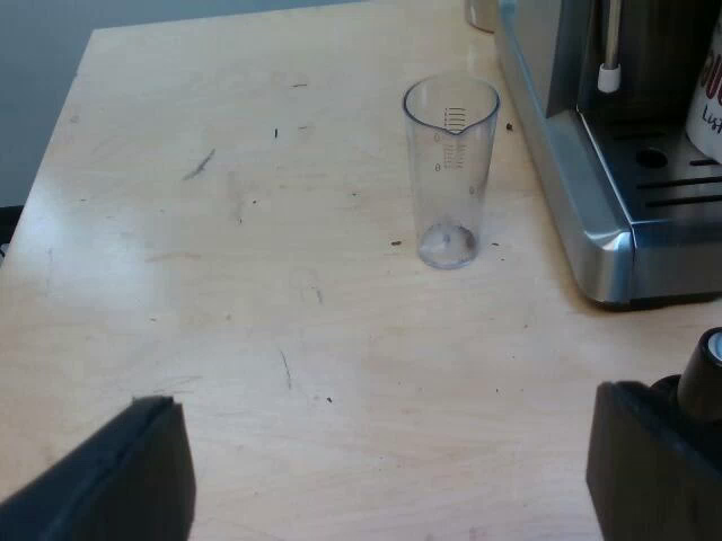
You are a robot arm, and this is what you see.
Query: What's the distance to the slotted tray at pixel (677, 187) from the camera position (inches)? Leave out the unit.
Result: 15.3
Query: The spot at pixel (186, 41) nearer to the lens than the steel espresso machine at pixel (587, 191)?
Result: no
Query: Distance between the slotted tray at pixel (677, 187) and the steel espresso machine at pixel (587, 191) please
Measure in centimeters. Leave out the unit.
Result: 4.8
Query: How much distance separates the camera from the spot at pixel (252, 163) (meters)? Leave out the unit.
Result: 0.523
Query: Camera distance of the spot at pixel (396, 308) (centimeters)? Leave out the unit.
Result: 41.8
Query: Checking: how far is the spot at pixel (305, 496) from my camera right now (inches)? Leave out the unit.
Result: 13.5
